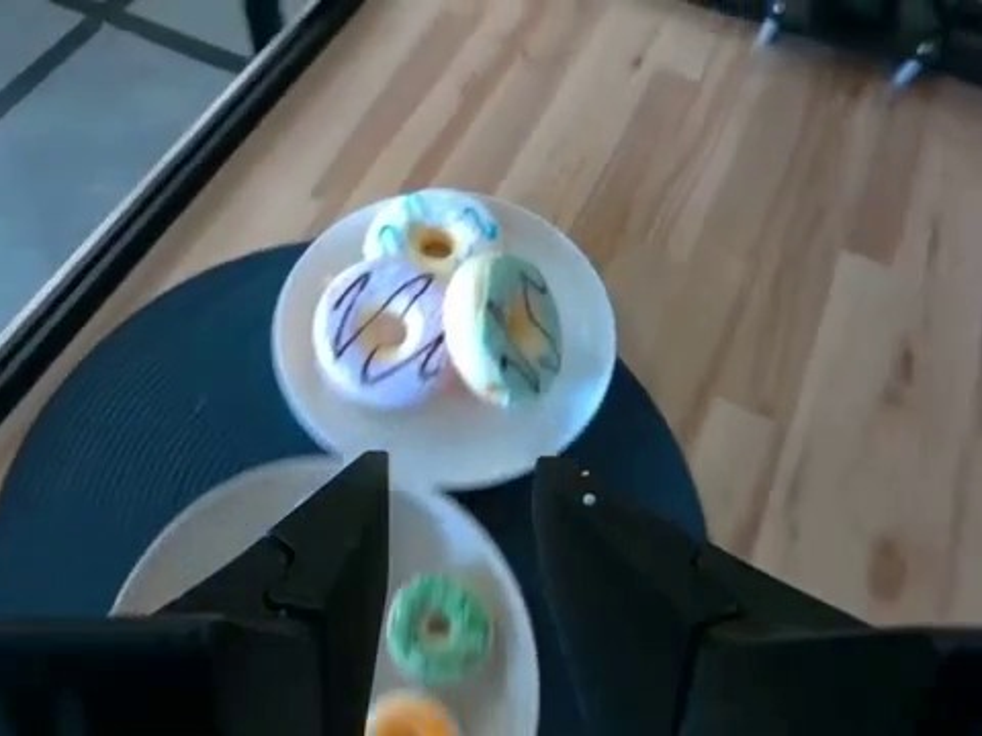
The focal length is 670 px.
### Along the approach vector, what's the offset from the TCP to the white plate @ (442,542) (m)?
0.178 m

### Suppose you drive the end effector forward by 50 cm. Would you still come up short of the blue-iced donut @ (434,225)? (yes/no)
no

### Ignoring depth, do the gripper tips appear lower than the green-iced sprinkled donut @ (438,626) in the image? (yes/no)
no

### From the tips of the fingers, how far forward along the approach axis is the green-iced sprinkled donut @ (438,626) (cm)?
14.8 cm

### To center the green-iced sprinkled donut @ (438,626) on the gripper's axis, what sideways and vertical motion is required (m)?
0.001 m to the right / 0.155 m down

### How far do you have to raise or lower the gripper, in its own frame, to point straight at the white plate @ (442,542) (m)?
0.130 m down

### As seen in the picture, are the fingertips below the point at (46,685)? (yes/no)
no

